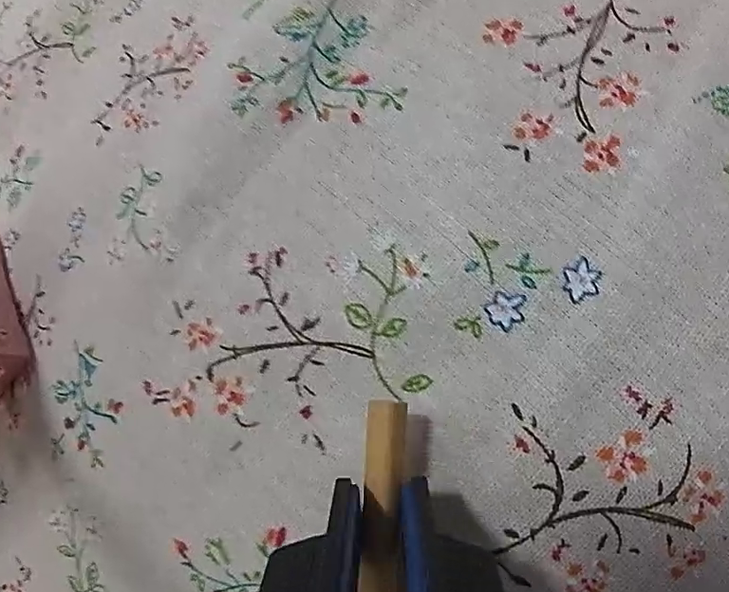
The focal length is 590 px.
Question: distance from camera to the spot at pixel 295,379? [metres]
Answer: Close to 0.147 m.

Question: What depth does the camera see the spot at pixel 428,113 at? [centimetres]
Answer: Looks like 14.8 cm.

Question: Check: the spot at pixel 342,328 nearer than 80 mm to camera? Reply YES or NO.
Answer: NO

